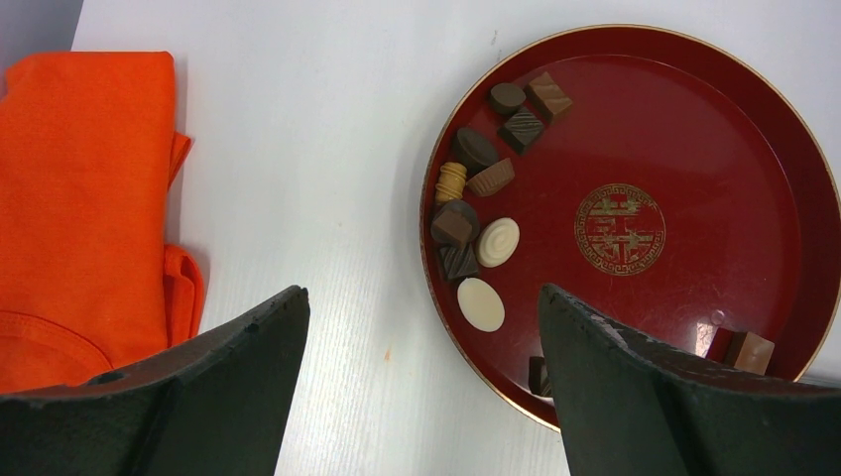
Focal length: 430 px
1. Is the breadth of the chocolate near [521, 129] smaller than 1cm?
No
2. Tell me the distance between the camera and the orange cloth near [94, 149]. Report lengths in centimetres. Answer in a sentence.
From the viewpoint of this photo, the orange cloth near [94, 149] is 30.3cm away.
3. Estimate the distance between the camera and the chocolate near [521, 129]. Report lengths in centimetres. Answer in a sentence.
The chocolate near [521, 129] has a depth from the camera of 31.5cm.
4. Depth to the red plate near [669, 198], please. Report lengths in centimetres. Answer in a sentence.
The photo places the red plate near [669, 198] at a depth of 32.6cm.
